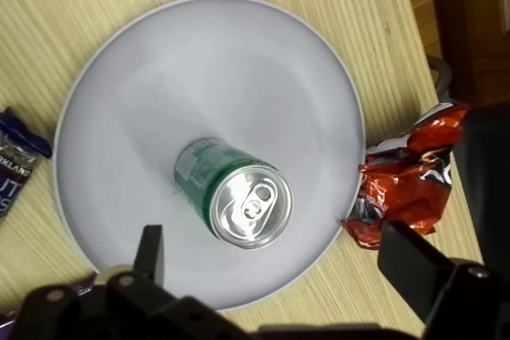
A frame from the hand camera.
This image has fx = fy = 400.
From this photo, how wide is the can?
My estimate is 5.3 centimeters.
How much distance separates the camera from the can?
About 24.0 centimeters from the camera.
